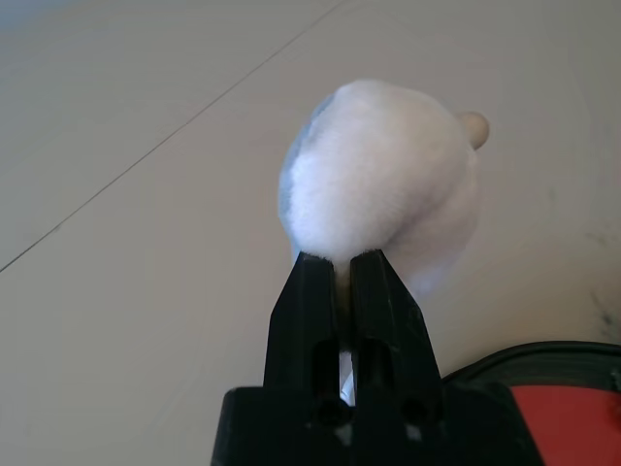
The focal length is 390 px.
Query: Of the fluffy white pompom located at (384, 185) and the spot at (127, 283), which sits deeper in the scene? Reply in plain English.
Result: Between the fluffy white pompom located at (384, 185) and the spot at (127, 283), the greater distance from the camera belongs to the spot at (127, 283).
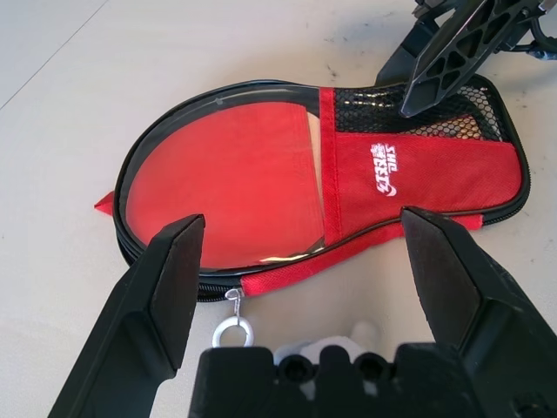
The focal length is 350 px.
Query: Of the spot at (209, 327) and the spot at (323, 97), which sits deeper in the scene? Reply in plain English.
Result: Between the spot at (209, 327) and the spot at (323, 97), the greater distance from the camera belongs to the spot at (323, 97).
